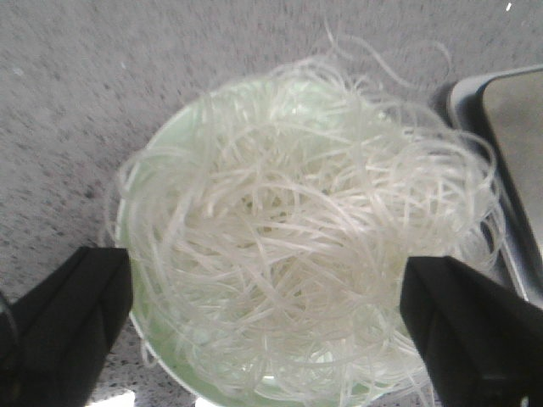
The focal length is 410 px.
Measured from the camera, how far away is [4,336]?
7.3 centimetres

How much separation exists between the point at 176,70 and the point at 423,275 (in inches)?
7.89

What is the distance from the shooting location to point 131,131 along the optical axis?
9.29 inches

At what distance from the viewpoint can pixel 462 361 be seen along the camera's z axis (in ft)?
0.24

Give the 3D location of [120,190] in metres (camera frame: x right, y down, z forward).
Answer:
(-0.078, 0.003, 0.216)

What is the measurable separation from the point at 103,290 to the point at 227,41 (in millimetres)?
208

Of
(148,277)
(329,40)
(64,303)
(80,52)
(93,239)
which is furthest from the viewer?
(329,40)

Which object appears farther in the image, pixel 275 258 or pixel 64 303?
pixel 275 258

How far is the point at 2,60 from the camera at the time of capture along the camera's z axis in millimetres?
232

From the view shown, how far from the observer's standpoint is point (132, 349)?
0.21m

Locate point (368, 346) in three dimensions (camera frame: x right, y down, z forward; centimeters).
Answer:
(4.5, 7.5, 19.5)

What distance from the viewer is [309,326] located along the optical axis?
18.8 centimetres

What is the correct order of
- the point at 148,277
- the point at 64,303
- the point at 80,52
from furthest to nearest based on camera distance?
the point at 80,52
the point at 148,277
the point at 64,303

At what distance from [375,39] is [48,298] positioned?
0.27 meters

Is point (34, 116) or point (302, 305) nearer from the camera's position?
point (302, 305)

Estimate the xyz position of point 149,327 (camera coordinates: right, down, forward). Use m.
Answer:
(-0.057, 0.067, 0.195)

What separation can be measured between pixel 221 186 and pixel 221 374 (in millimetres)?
89

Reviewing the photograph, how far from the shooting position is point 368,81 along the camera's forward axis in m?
0.29

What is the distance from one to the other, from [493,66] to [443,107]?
0.06m

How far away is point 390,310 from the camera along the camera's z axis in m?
0.19

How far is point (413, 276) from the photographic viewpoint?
99 millimetres

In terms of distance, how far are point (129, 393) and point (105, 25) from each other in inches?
8.04

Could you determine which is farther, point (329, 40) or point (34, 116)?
point (329, 40)
